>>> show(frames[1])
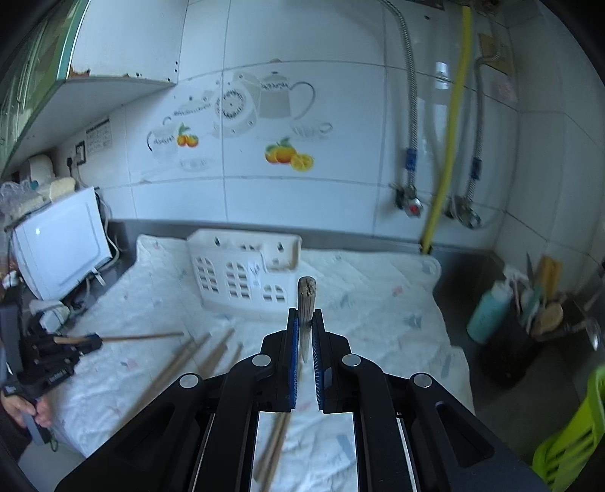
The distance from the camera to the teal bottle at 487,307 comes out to 13 in.
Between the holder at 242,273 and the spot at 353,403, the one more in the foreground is the spot at 353,403.
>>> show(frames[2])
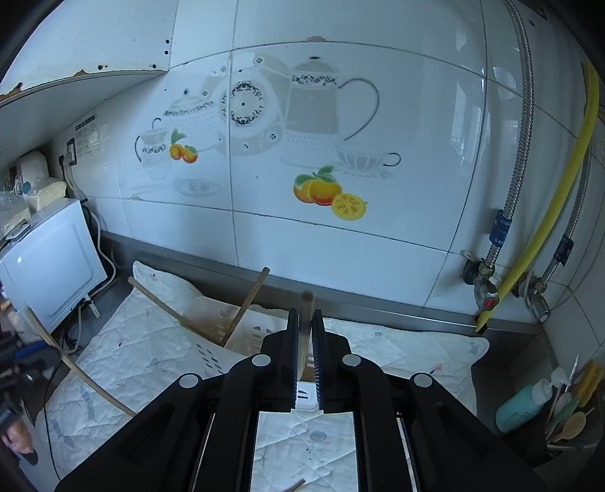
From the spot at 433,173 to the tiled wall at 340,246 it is 7 in.
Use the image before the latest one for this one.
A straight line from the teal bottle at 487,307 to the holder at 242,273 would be 18 in long.
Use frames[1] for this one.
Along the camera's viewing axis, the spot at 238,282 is 15 in out.
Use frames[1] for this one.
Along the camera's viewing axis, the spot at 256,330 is 15 in out.
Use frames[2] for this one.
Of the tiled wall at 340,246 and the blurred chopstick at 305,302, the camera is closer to the blurred chopstick.
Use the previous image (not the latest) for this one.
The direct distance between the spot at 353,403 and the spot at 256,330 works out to 14 in.
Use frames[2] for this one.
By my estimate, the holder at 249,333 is 12 in from the camera.
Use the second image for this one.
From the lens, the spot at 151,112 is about 11 in away.
